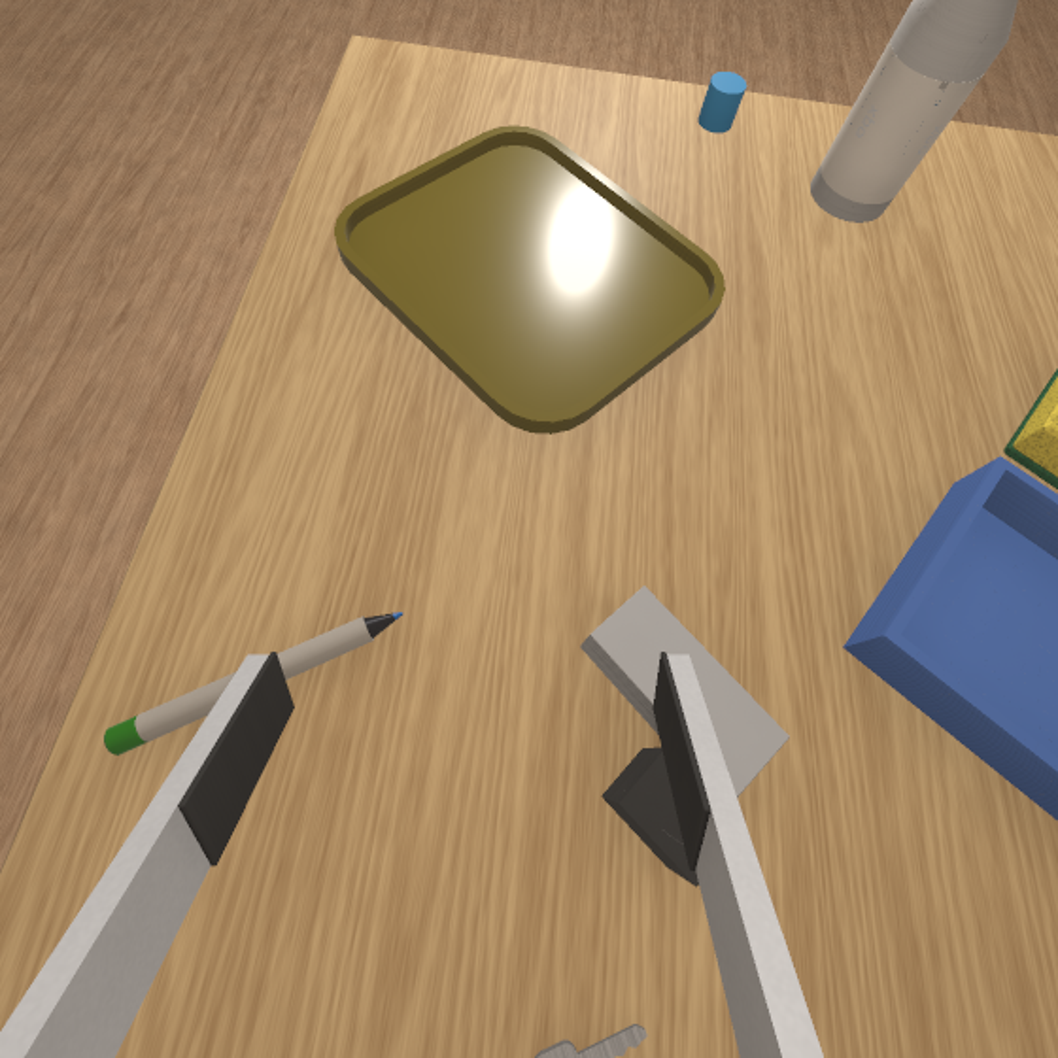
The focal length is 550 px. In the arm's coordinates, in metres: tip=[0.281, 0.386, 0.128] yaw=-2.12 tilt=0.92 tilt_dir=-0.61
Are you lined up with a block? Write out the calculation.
Block: at (635, 675)
Going straight down, the gripper lands at: (483, 723)
Gap right in the picture: about 0.068 m
Gap up in the picture: about 0.019 m
Picture right, in the arm's axes = (cos(yaw), sin(yaw)) = (cos(-2.12), sin(-2.12)) = (-0.522, -0.853)
Picture up, in the arm's axes = (-sin(yaw), cos(yaw)) = (0.853, -0.522)
Move = gap right * picture right + gap up * picture up = 0.068 * (-0.522, -0.853) + 0.019 * (0.853, -0.522) = (-0.019, -0.068) m
Target = tip + move = (0.281, 0.386) + (-0.019, -0.068) = (0.262, 0.318) m
Distance to move = sqrt((-0.019)^2 + (-0.068)^2) = 0.071 m
Lined up (within 0.02 m)? 0.071 >= 0.02, so no
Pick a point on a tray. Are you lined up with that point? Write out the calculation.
Tray: at (529, 274)
Going straight down, the gripper lands at: (483, 723)
Gap right in the picture: about 0.021 m
Gap up in the picture: about 0.285 m
Picture right, in the arm's axes = (cos(yaw), sin(yaw)) = (cos(-2.12), sin(-2.12)) = (-0.522, -0.853)
Picture up, in the arm's axes = (-sin(yaw), cos(yaw)) = (0.853, -0.522)
Move = gap right * picture right + gap up * picture up = 0.021 * (-0.522, -0.853) + 0.285 * (0.853, -0.522) = (0.232, -0.167) m
Target = tip + move = (0.281, 0.386) + (0.232, -0.167) = (0.513, 0.219) m
Distance to move = sqrt(0.232^2 + (-0.167)^2) = 0.286 m
Lined up (within 0.02 m)? 0.286 >= 0.02, so no
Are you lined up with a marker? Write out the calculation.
Marker: at (206, 696)
Going straight down, the gripper lands at: (483, 723)
Gap right in the picture: about -0.125 m
Gap up in the picture: about 0.010 m
Picture right, in the arm's axes = (cos(yaw), sin(yaw)) = (cos(-2.12), sin(-2.12)) = (-0.522, -0.853)
Picture up, in the arm's axes = (-sin(yaw), cos(yaw)) = (0.853, -0.522)
Move = gap right * picture right + gap up * picture up = -0.125 * (-0.522, -0.853) + 0.010 * (0.853, -0.522) = (0.074, 0.101) m
Target = tip + move = (0.281, 0.386) + (0.074, 0.101) = (0.355, 0.487) m
Distance to move = sqrt(0.074^2 + 0.101^2) = 0.125 m
Lined up (within 0.02 m)? 0.125 >= 0.02, so no
